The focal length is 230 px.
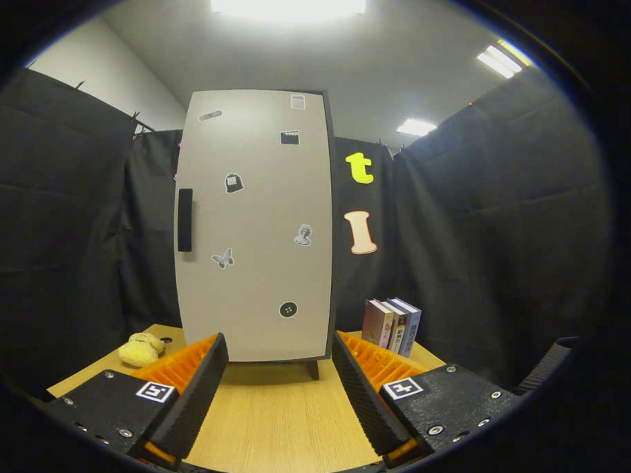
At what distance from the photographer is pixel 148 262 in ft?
2.865

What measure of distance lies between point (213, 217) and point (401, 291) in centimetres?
128.3

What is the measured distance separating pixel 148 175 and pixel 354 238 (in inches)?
51.38

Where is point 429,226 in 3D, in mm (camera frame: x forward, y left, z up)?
(1231, -684, 72)

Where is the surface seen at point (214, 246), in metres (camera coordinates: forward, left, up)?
(0.395, 0.188, -0.021)

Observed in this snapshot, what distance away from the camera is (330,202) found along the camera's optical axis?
18.67 inches

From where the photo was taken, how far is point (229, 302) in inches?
15.69

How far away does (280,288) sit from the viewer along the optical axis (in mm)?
434

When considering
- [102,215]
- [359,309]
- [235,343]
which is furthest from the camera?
[359,309]

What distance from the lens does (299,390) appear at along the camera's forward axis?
471mm

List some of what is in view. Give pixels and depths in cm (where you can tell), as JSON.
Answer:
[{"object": "wooden table", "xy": [276, 425]}, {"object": "yellow plush toy", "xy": [142, 349], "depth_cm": 43.7}, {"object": "tall pale cabinet", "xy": [256, 225], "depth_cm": 42.2}, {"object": "dark vertical handle", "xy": [185, 219], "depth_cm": 37.1}]

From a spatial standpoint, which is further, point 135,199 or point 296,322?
point 135,199

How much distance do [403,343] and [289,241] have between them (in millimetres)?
506

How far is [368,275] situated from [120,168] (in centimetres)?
164.5

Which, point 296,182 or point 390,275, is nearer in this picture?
point 296,182

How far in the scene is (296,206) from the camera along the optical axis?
45.0 cm

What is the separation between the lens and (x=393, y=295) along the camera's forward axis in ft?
4.574

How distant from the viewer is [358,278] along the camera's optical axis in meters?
1.354
